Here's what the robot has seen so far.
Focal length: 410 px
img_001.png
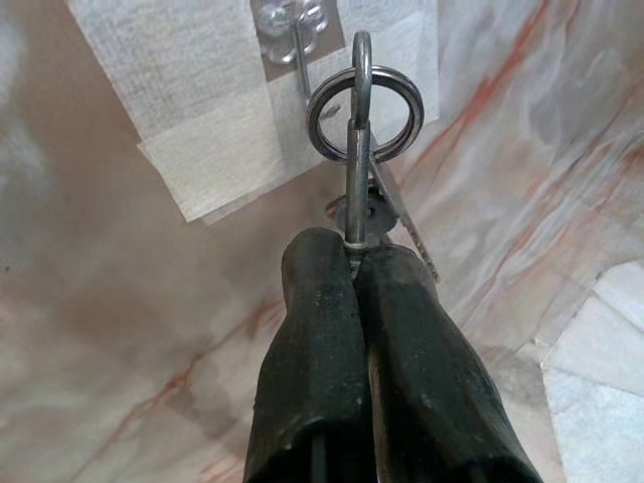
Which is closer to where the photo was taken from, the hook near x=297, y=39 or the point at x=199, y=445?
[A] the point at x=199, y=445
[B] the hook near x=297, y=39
B
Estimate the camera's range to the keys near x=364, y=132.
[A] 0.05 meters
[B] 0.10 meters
B
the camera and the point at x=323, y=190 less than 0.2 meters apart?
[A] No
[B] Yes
B
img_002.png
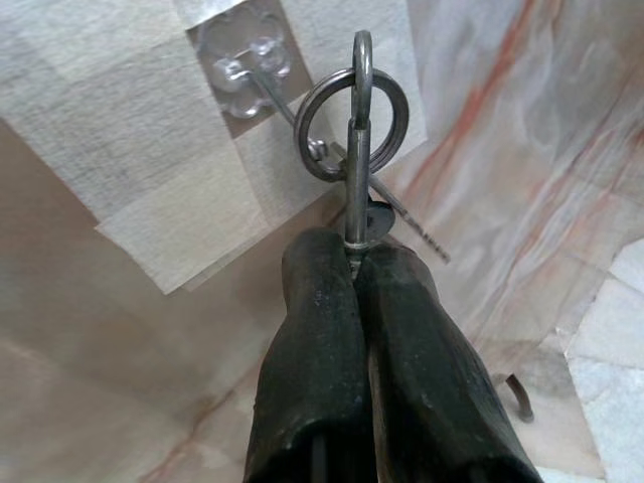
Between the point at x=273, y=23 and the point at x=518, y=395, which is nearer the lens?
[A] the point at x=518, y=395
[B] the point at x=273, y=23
B
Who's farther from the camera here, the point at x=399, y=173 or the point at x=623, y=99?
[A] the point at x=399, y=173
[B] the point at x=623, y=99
B
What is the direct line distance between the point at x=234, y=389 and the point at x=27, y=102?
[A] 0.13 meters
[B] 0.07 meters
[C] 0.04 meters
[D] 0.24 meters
A
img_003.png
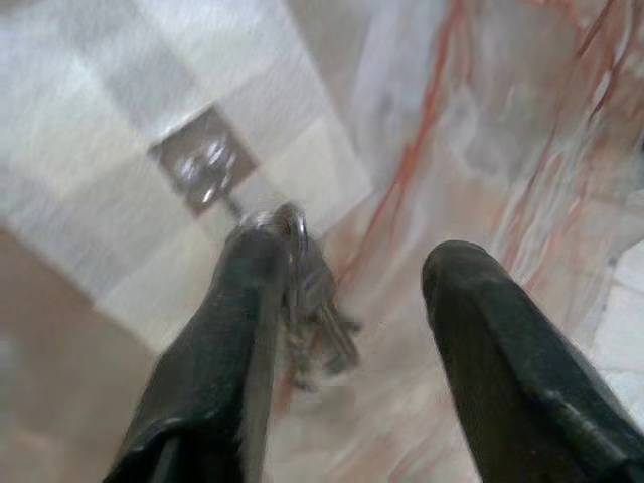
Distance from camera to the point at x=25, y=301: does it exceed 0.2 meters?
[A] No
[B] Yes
A
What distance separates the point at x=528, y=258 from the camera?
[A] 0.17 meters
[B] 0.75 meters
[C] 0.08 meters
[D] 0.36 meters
D
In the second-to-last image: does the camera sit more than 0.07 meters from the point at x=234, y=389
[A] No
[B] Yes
B
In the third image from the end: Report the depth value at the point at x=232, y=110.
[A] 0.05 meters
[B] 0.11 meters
B
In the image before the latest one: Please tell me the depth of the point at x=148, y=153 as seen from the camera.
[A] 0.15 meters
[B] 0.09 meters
B
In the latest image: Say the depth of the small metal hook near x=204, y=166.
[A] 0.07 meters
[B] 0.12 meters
B
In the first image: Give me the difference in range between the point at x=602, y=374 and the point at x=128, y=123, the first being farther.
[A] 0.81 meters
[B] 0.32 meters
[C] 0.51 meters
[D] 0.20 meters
A
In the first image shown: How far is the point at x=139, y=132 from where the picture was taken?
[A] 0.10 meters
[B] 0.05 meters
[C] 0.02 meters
A
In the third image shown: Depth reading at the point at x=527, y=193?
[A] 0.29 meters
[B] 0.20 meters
A
